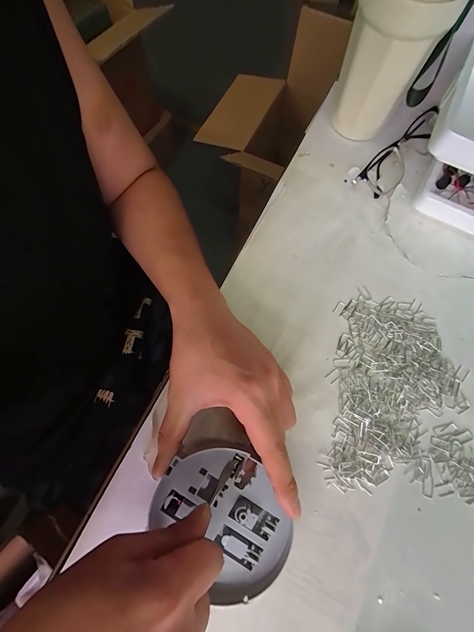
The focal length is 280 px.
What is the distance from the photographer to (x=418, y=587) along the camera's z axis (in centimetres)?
22.1

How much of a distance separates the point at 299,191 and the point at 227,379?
0.244m

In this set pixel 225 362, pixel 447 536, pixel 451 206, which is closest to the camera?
pixel 225 362

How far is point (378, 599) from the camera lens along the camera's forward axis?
218mm

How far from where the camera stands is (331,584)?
0.221 m

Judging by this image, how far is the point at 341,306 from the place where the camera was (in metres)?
0.290

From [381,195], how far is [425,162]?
7.6cm

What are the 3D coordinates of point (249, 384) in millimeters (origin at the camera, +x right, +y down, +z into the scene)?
(9, 48, 199)

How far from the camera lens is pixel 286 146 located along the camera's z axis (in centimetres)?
81.6

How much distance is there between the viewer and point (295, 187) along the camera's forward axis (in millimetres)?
331

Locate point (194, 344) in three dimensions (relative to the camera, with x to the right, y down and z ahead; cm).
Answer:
(-3.3, 2.2, 21.7)

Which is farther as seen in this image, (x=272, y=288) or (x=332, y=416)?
(x=272, y=288)

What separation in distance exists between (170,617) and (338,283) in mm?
277

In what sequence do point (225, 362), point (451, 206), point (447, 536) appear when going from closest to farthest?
point (225, 362)
point (447, 536)
point (451, 206)

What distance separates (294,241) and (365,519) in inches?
10.43

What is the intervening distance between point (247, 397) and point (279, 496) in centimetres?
6.9

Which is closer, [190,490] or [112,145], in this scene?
[190,490]

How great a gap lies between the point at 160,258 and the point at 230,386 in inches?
5.60

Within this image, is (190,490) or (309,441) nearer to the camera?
(190,490)

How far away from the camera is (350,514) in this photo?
0.771 feet

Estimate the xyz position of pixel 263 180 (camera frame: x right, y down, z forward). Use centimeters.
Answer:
(7.2, -36.3, 76.4)

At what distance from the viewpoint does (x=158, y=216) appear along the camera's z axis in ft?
0.956

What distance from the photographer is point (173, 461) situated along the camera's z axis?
21.2 cm
